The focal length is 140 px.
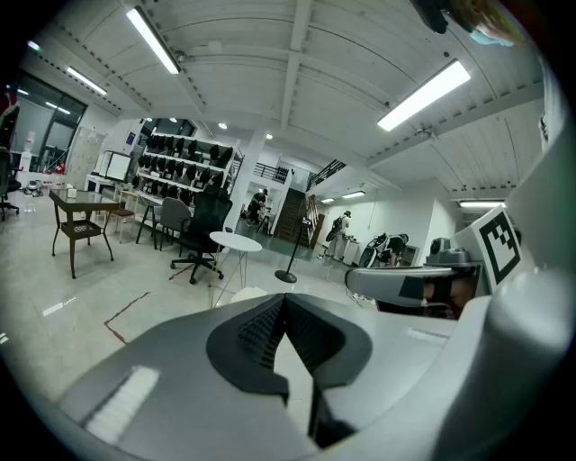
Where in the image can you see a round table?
(236, 242)

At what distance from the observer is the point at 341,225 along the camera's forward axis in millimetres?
4163

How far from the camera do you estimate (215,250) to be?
139.6 cm

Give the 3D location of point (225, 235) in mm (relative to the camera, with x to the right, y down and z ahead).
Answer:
(-575, 74, 1241)

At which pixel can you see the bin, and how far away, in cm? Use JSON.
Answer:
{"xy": [241, 294], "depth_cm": 84.1}

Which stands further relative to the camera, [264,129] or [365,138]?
[264,129]

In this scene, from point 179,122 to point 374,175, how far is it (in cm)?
863.0

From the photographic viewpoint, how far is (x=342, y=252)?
4322 millimetres

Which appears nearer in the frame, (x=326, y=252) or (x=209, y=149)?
(x=209, y=149)

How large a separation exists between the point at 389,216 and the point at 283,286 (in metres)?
3.321

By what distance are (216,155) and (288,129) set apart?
1.568 metres

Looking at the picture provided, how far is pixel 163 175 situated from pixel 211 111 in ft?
5.679

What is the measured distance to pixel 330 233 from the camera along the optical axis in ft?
14.293

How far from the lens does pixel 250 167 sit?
8.044ft

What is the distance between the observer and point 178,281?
119.7cm

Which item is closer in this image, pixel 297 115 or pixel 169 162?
pixel 169 162

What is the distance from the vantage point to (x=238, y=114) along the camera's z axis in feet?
7.487

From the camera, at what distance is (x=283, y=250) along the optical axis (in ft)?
10.098

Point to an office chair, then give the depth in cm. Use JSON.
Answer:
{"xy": [205, 228], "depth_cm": 168.1}

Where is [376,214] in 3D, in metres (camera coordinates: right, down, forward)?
(2.785, -0.398, 3.676)
